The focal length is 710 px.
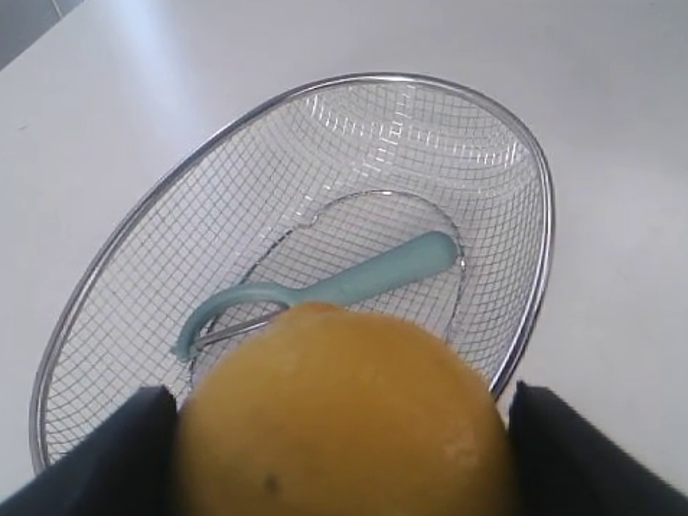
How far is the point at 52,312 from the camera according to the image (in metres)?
0.436

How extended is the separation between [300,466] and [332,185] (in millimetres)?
369

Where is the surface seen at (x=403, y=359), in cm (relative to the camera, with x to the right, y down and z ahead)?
(0.9, 1.5, 10.5)

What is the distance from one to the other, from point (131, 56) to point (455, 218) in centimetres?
34.4

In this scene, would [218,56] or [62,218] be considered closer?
[62,218]

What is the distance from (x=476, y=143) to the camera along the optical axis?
1.375 feet

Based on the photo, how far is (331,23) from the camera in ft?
1.986

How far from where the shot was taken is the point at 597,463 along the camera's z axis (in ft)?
0.297

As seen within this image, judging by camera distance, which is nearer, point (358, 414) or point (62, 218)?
point (358, 414)

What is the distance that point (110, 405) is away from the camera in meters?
0.361

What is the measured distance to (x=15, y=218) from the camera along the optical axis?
496 millimetres

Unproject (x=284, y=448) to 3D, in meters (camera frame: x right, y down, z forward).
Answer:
(-0.008, 0.026, 0.096)

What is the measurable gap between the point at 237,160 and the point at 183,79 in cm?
18.5

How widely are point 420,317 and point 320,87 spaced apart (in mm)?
157

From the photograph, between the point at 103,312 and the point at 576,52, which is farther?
the point at 576,52

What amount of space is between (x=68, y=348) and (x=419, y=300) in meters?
0.188

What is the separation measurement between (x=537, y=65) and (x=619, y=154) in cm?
10.9

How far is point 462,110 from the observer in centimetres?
42.0

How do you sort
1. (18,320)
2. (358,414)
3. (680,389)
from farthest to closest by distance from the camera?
(18,320) > (680,389) > (358,414)

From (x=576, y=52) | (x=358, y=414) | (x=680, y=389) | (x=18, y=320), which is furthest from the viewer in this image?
(x=576, y=52)

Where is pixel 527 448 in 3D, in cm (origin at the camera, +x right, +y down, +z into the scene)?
(2.7, 2.8, 10.6)

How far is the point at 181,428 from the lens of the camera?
4.25 inches

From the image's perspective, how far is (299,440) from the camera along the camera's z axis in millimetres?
96
